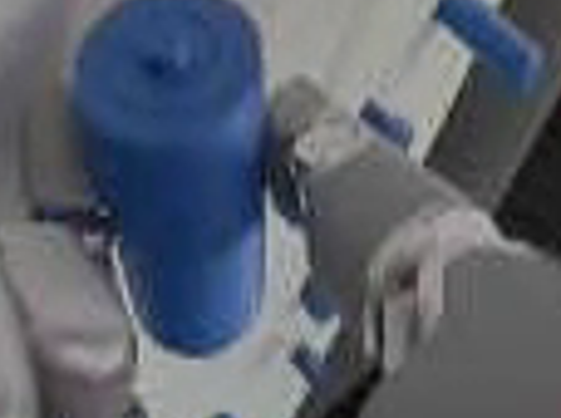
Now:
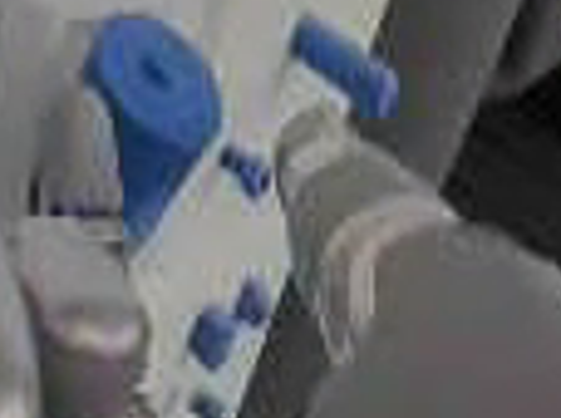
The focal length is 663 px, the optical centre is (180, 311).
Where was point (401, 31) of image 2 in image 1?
[521, 7]
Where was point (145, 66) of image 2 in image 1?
moved
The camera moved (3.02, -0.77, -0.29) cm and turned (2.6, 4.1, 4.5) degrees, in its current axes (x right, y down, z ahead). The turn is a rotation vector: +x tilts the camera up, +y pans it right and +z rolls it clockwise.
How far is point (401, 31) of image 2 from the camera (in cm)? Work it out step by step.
Same point in image 1: (521, 7)
Lens distortion: too large to triangulate
Estimated depth ≈ 35.4 cm
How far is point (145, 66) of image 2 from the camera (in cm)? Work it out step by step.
Same point in image 1: it moved, so can't triangulate
Estimated depth ≈ 14.8 cm
